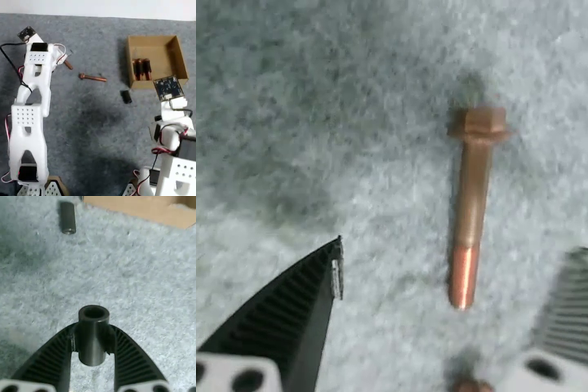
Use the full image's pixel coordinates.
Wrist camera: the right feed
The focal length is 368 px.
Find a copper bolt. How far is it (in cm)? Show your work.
Location: (469, 205)
Edges: (449, 268), (485, 105)
Apparent size = √((485 − 449)² + (268 − 105)²) = 167 px
Actual size ≈ 6.2 cm
Depth = focal length × actual size ÷ apparent size = 368 × 6.2 ÷ 167 = 13.7 cm
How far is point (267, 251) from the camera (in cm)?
12.6
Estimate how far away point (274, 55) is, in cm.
11.4
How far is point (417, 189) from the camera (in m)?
0.133
